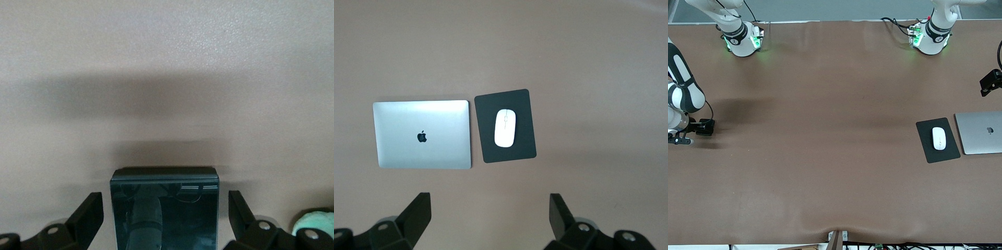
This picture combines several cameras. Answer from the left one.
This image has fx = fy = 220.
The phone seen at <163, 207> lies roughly 2.2 centimetres from the fingertips.
